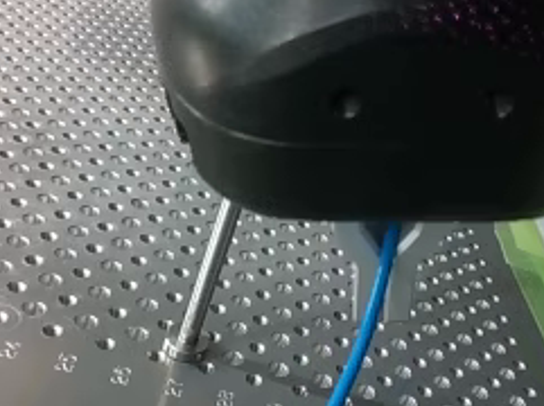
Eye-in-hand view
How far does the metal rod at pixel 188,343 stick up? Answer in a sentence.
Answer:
It stands 0.070 m high.
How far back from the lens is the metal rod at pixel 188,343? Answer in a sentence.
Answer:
That's 0.274 m.
